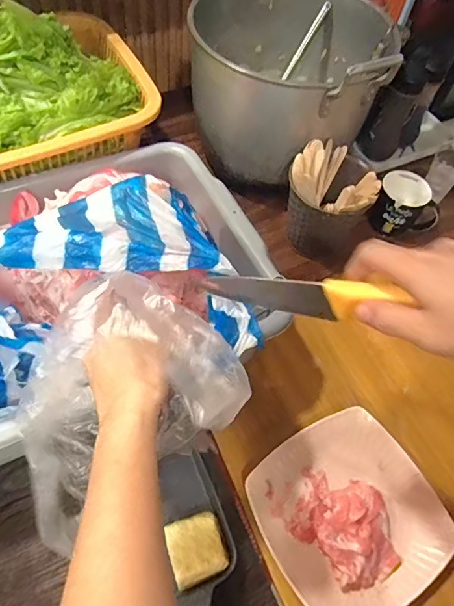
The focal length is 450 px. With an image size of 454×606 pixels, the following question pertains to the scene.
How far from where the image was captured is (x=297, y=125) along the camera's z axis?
0.701 meters

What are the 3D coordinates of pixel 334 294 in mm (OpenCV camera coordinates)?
(85, -6, 356)

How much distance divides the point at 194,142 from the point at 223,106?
15.6 centimetres

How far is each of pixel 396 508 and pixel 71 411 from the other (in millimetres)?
413

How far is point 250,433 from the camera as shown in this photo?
614 millimetres

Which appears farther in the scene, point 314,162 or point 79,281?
point 314,162

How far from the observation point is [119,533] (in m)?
0.289

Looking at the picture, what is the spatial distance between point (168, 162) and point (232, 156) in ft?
0.474

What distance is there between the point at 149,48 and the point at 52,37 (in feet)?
2.178

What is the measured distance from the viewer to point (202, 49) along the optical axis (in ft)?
2.116

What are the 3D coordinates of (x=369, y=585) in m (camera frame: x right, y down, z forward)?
(0.162, 0.322, 0.512)

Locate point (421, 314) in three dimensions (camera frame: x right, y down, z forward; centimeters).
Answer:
(12.5, 0.7, 28.8)

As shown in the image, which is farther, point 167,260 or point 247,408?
point 247,408

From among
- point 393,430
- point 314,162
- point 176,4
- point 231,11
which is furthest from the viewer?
point 176,4

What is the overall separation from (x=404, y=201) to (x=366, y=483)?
501 millimetres

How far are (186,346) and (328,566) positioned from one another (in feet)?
1.192

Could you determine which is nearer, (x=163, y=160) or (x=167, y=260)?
(x=167, y=260)

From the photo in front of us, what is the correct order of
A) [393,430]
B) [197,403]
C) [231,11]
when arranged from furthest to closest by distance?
[231,11] > [393,430] > [197,403]

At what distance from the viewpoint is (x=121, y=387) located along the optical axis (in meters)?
0.383

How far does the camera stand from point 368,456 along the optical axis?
58.8cm

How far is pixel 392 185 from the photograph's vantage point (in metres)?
0.798

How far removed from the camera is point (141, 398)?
1.214 feet

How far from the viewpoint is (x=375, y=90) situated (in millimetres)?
667
